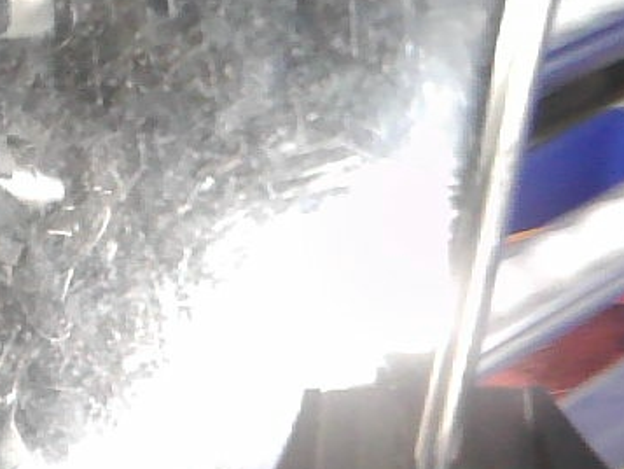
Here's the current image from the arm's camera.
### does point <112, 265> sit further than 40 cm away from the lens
no

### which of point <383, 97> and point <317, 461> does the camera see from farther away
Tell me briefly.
Point <383, 97>.

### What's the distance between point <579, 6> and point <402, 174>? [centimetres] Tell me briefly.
Approximately 36.0 cm.

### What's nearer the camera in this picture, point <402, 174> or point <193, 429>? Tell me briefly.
Point <402, 174>, I think.

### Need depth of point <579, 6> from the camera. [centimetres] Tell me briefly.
It's 47.6 cm away.

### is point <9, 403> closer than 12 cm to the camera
no

